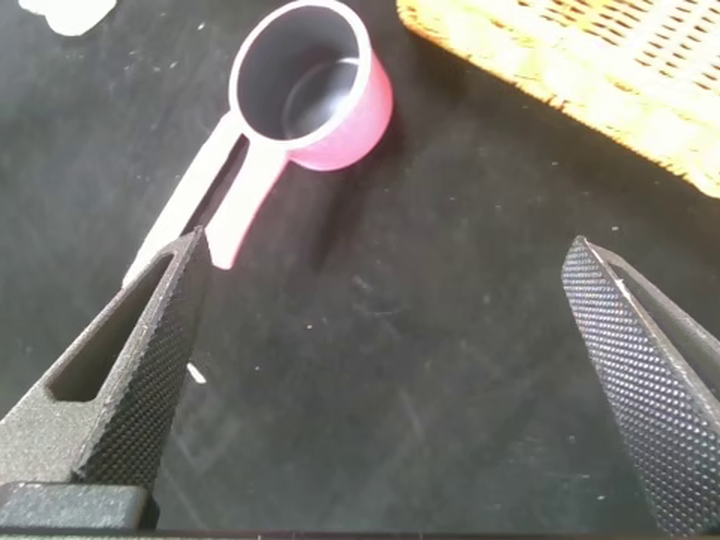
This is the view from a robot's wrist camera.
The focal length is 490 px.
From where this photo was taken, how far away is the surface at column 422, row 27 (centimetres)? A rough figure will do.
29 cm
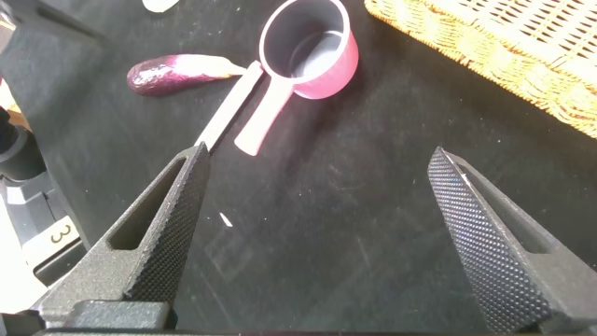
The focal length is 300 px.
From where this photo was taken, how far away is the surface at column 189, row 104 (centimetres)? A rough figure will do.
39 cm
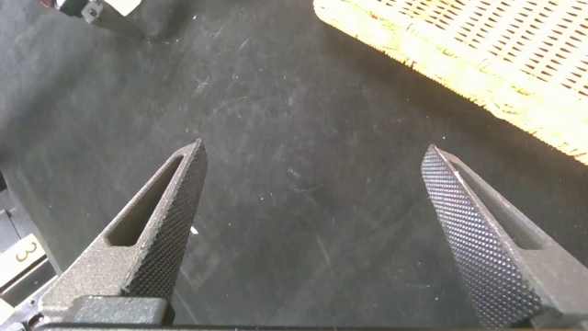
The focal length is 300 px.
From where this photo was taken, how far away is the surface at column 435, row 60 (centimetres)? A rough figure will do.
23 cm
